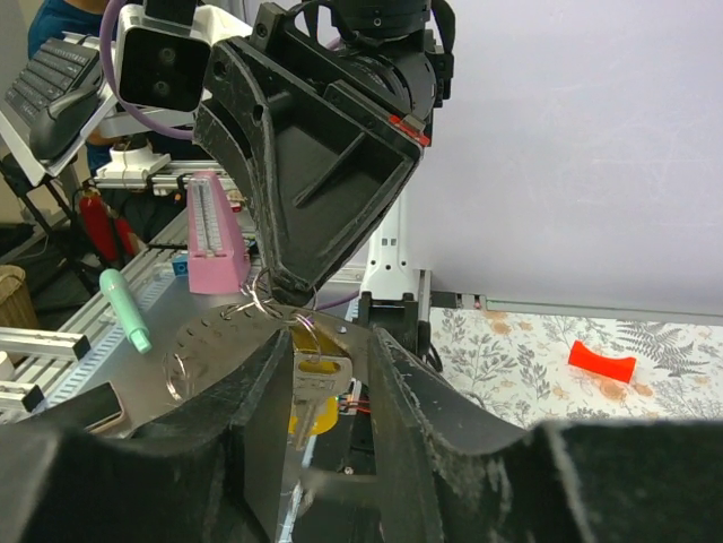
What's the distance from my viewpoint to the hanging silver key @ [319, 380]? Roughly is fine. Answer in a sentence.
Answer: Along the camera's viewing axis, the hanging silver key @ [319, 380] is 16 cm out.
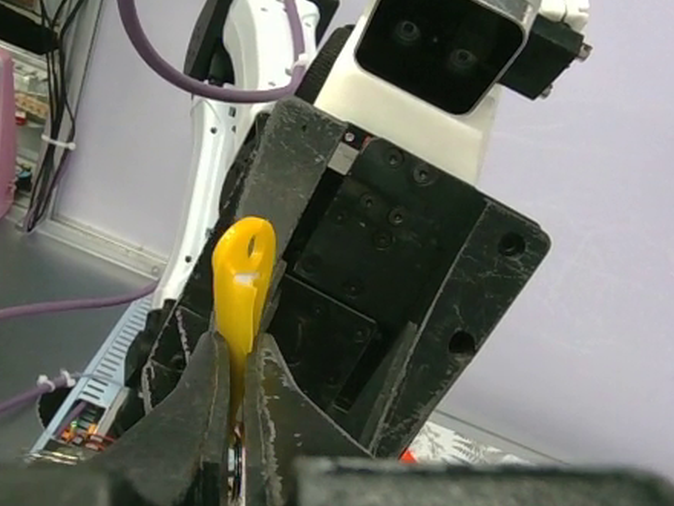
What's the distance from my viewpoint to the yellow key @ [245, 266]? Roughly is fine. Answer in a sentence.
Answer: Along the camera's viewing axis, the yellow key @ [245, 266] is 13 cm out.
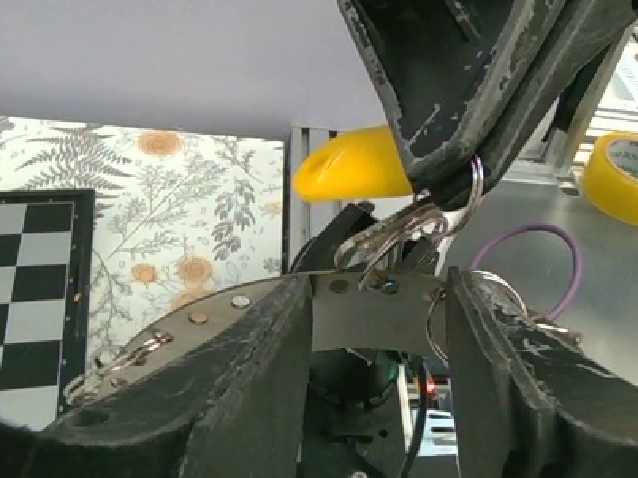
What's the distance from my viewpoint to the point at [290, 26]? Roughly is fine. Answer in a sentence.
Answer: Along the camera's viewing axis, the point at [290, 26] is 66 cm out.
